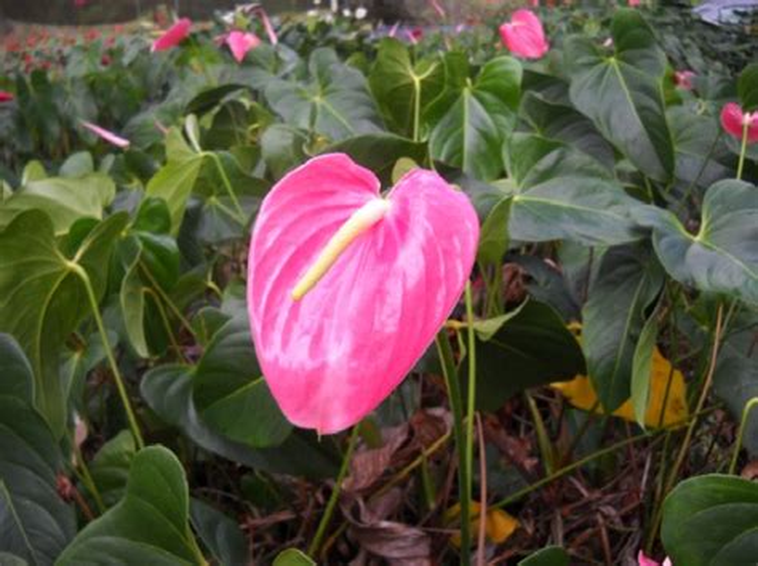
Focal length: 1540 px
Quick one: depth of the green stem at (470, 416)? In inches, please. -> I'd say 36.2 in.
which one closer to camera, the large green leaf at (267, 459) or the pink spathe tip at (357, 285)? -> The pink spathe tip is the nearer one.
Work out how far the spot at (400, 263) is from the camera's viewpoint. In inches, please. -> Looks like 27.9 in.
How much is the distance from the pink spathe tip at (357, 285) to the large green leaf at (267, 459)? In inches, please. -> Straight line: 10.1 in.
